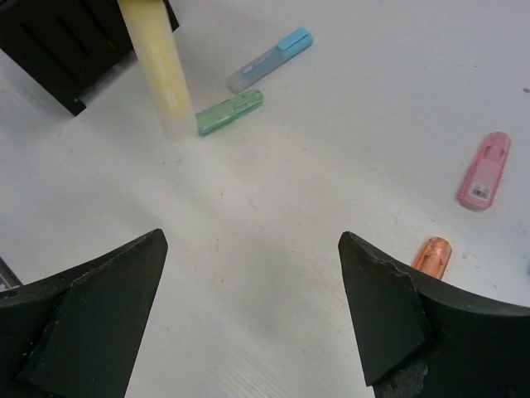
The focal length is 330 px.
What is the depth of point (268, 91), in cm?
38.3
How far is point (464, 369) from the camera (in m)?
0.061
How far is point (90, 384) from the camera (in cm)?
8.8
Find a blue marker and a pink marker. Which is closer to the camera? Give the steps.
Blue marker: pixel (299, 41), depth ≈ 38.7 cm
Pink marker: pixel (481, 182), depth ≈ 29.2 cm
Comparison: 29.2 < 38.7
Closer: pink marker
